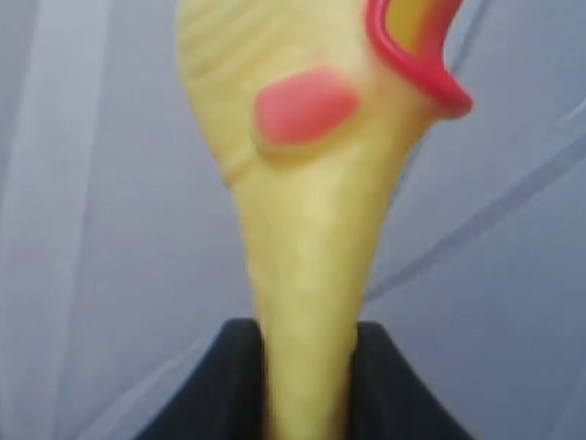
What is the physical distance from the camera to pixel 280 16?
102 millimetres

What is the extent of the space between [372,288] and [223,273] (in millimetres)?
76

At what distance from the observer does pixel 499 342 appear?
38.3 cm

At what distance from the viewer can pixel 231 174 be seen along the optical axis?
0.11 metres

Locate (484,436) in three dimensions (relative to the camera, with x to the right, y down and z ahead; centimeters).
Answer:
(10.8, 12.1, 40.8)

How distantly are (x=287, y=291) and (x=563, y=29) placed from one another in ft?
0.85

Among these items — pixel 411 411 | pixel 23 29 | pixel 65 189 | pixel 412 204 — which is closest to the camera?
pixel 411 411

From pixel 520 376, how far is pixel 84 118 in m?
0.27

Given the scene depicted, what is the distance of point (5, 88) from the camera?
0.944 feet

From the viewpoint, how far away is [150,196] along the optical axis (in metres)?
0.32

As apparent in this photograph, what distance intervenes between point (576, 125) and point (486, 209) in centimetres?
5.7

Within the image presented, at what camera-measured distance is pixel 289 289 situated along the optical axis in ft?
0.34

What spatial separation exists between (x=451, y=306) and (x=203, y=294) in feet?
0.42

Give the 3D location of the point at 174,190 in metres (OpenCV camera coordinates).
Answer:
(-0.053, -0.013, 0.319)

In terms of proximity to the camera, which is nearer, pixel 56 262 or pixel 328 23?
pixel 328 23

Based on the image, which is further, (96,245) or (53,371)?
(53,371)

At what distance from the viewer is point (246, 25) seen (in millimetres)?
102

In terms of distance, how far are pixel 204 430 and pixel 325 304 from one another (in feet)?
0.09

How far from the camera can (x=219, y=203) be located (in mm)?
325

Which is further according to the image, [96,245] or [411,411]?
[96,245]

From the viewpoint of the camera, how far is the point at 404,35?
0.339ft

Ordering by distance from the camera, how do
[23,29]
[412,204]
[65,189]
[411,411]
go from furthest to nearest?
1. [412,204]
2. [65,189]
3. [23,29]
4. [411,411]

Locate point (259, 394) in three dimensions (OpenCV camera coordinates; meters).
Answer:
(-0.005, 0.025, 0.104)
